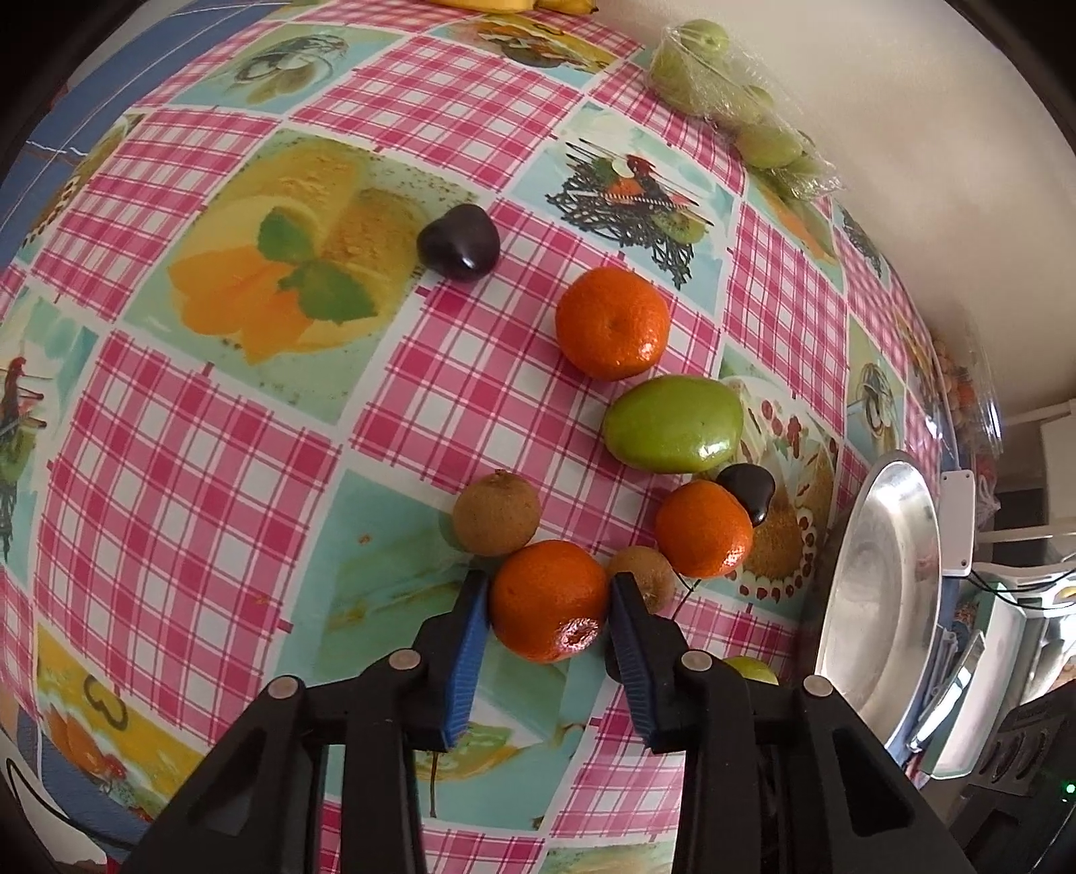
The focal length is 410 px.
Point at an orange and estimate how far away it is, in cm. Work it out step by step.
Pixel: (549, 600)
Endpoints: (489, 593), (606, 609)
Size in the image = sqrt((606 - 489)^2 + (609 - 593)^2) = 118 px
True size ≈ 3.4 cm
Distance = focal length * true size / size in the image = 410 * 3.4 / 118 = 11.8 cm
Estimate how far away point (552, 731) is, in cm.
13.5
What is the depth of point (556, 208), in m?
0.161
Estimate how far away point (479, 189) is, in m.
0.149
